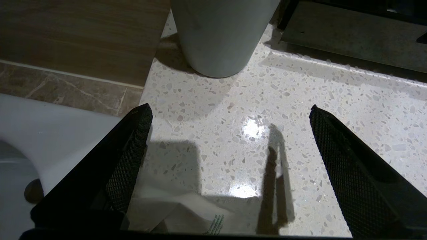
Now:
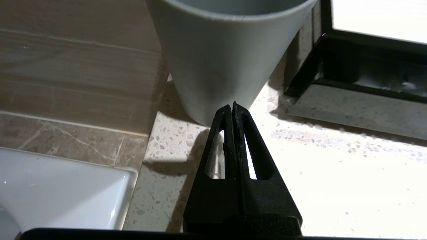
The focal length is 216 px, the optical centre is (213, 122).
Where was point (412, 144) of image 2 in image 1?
[391, 76]
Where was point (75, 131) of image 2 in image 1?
[78, 83]
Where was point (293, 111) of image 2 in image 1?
[284, 37]
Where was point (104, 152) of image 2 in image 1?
[107, 103]
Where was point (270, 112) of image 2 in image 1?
[264, 43]
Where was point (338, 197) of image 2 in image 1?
hidden
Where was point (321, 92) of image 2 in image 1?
[308, 11]
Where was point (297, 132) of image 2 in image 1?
[287, 61]
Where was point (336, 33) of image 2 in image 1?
out of view
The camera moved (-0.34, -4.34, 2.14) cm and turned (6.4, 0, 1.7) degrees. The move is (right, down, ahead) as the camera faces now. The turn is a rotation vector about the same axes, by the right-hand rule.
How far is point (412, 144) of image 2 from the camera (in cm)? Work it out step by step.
Match in image 1: (391, 76)
Lens distortion: too large to triangulate
Depth by eye: about 17.3 cm
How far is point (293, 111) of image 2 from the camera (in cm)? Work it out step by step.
Match in image 1: (284, 37)
Lens distortion: small
With the camera's turn undone = (284, 37) rotated by (-6.4, 0, -1.7) degrees = (279, 62)
Parallax in y = 62 - 111 = -49 px
Pixels from centre = 62 - 122 = -60 px
Depth = (focal length * move down - pixels from centre * move ahead) / parallax = (216 * (-4.34) - (-60) * 2.14) / (-49) = (-937.44 - (-128.4)) / (-49) = -809.04 / (-49) = 16.5 cm
